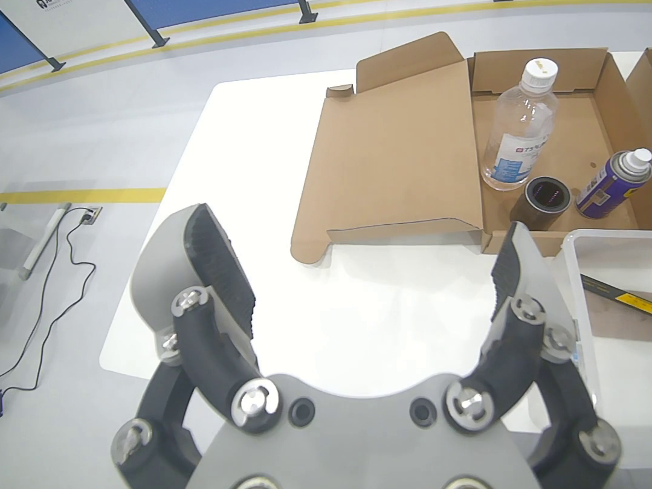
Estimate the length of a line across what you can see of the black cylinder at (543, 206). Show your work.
Real span ≈ 4.7 cm
Endpoints: (522, 194), (559, 216)
Span in the image = √((559 − 522)² + (216 − 194)²) = 43 px
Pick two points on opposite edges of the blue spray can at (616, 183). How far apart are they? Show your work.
Real span ≈ 4.3 cm
Endpoints: (601, 169), (629, 196)
Span in the image = √((629 − 601)² + (196 − 169)²) = 39 px
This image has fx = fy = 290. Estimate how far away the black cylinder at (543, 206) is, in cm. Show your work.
Depth = focal length × real span ÷ span in the image = 290 × 4.7 ÷ 43 = 31.7 cm
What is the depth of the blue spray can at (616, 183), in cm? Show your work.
Depth = focal length × real span ÷ span in the image = 290 × 4.3 ÷ 39 = 32.0 cm
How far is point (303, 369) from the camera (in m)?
0.355
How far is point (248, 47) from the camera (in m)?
2.239
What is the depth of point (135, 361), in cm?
39.9
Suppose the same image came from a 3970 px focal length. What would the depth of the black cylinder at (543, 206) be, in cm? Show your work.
Depth = focal length × real span ÷ span in the image = 3970 × 4.7 ÷ 43 = 433.9 cm
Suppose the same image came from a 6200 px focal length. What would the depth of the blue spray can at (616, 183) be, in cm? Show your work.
Depth = focal length × real span ÷ span in the image = 6200 × 4.3 ÷ 39 = 683.6 cm
